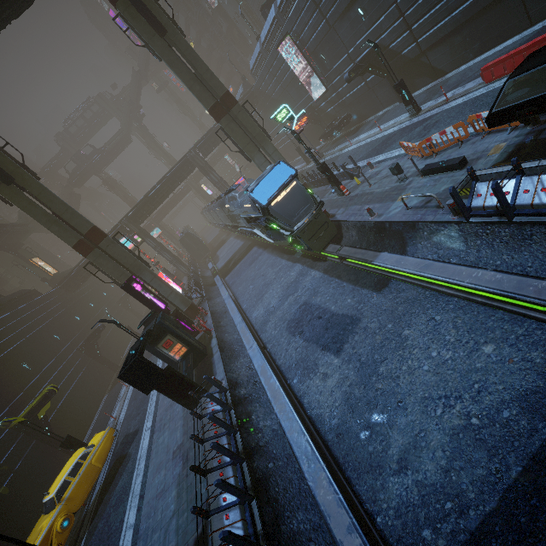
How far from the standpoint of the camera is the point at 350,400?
332 inches

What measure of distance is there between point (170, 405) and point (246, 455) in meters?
8.07

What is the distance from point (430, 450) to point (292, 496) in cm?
381

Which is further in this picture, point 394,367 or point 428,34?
point 428,34

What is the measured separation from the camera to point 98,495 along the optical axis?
537 inches

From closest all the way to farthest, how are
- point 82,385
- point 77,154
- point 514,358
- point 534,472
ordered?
point 534,472, point 514,358, point 82,385, point 77,154

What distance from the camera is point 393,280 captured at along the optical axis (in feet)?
35.2

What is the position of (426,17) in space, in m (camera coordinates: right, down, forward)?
(10.11, -16.86, 18.02)

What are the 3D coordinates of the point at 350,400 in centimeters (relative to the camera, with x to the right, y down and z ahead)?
(239, 394, 844)

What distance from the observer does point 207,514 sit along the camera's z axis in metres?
6.78

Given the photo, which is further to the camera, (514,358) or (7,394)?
(7,394)

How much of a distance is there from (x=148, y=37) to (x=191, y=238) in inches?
1071

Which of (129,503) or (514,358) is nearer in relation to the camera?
(514,358)

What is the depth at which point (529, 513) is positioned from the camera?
455 centimetres

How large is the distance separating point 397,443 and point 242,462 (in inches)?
178

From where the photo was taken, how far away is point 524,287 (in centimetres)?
634

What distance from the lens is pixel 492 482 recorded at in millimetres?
5098

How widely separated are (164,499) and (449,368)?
1051 centimetres

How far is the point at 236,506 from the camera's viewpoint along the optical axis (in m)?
6.96

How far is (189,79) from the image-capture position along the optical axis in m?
19.6

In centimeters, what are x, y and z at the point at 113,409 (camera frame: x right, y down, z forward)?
(-1293, 1107, 2206)

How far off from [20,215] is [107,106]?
45.1m

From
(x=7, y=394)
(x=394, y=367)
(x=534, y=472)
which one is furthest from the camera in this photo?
(x=7, y=394)
